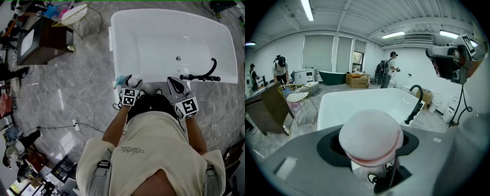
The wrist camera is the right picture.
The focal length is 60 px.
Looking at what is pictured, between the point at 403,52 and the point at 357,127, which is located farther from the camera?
the point at 403,52

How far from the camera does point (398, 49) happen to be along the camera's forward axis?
255.7cm

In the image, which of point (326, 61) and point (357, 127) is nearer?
point (357, 127)

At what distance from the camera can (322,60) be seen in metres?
2.00

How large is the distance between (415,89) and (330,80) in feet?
12.72

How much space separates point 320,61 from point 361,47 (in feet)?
7.24

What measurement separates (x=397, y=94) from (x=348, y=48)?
123.91 inches

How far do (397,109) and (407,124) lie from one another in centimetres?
87.9

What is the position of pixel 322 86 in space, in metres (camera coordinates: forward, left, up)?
(2.084, 1.921, 0.496)

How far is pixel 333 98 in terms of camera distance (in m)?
0.60

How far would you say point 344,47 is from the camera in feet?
7.34

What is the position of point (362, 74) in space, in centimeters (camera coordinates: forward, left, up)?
(221.3, 23.6, 94.2)

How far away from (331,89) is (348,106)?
1.67 meters

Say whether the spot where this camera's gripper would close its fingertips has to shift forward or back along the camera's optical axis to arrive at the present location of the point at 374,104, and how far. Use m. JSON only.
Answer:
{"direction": "forward", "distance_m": 0.839}

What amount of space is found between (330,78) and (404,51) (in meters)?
3.90

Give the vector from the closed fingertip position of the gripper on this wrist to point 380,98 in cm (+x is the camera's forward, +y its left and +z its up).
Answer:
(89.4, -21.9, 4.2)

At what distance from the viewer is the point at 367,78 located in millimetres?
2292

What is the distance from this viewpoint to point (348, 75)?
239.7 cm

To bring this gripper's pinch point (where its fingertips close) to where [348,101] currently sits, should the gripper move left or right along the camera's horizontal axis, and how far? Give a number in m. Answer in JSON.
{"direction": "left", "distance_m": 0.253}

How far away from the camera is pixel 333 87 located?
2107 mm

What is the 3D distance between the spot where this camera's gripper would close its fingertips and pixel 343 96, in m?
0.65

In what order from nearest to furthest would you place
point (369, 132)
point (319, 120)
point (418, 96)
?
1. point (369, 132)
2. point (319, 120)
3. point (418, 96)

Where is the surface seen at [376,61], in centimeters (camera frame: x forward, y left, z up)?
(340.7, -54.1, 234.0)

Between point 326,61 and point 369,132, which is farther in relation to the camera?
point 326,61

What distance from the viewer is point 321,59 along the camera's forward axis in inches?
76.26

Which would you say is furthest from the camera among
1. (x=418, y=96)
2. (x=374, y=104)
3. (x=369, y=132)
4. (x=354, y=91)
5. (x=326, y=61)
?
(x=326, y=61)

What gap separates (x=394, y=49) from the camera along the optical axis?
2.67m
